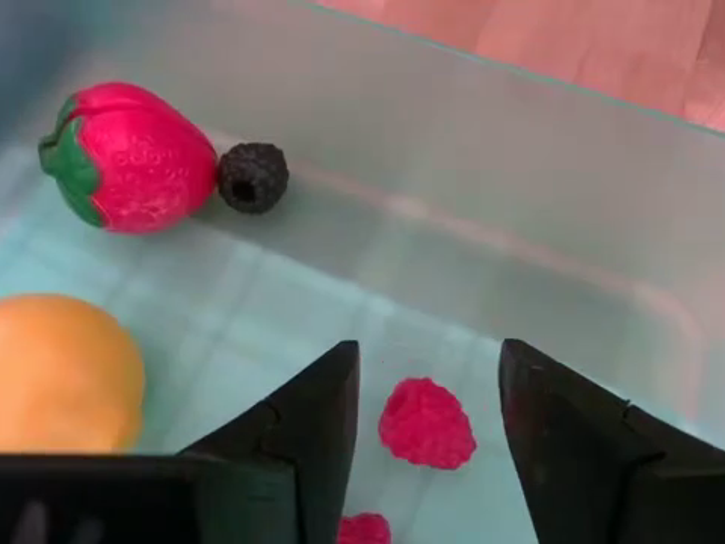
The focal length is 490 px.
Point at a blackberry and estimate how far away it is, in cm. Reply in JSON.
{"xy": [251, 176], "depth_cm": 15.8}
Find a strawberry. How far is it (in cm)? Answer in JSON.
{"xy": [129, 157], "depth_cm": 13.6}
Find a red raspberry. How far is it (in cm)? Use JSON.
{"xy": [428, 423], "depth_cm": 13.1}
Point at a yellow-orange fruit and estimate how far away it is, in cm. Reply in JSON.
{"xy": [33, 375], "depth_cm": 11.0}
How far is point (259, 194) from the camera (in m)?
0.160
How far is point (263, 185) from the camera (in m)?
0.159
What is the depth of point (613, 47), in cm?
22.4
